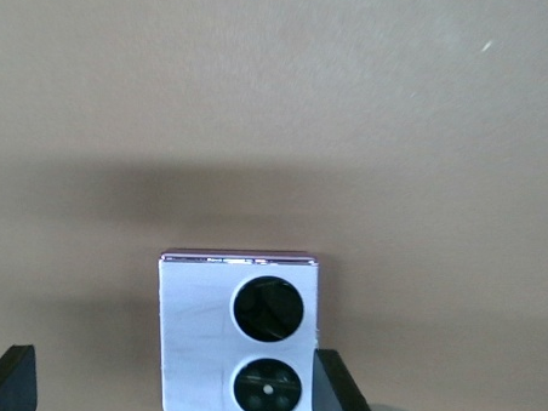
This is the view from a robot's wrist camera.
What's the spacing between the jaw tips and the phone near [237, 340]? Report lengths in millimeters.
59 mm
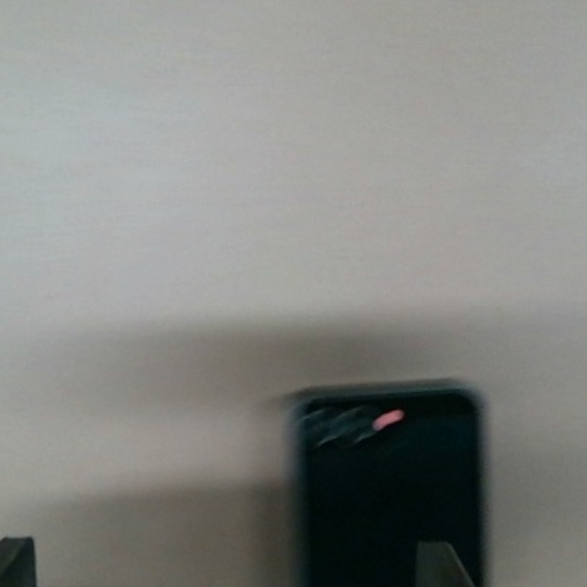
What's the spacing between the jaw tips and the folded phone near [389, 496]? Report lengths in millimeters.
70 mm
